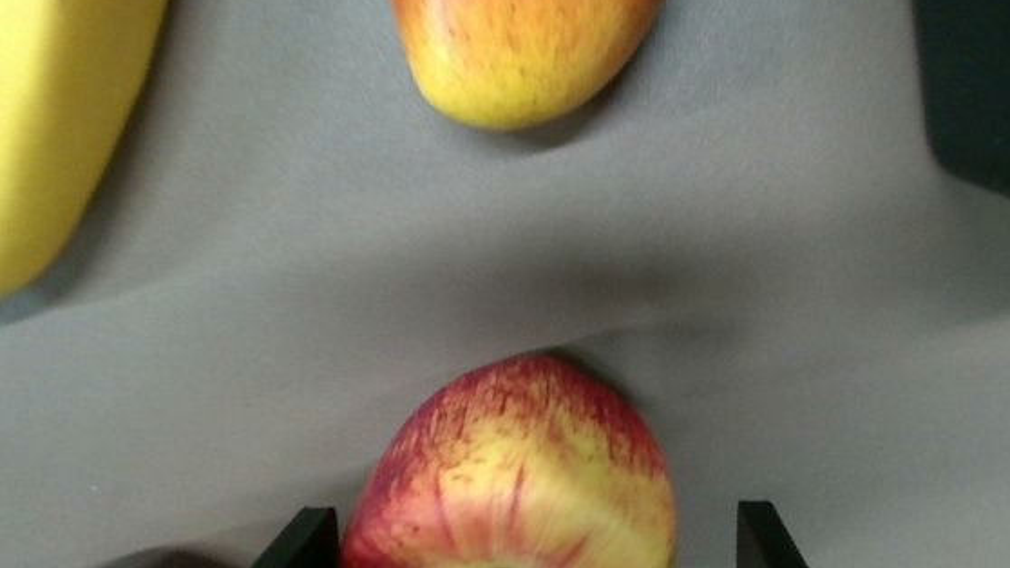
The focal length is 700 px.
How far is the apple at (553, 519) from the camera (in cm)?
13.9
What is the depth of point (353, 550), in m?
0.135
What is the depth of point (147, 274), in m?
0.173
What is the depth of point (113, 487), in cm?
18.5
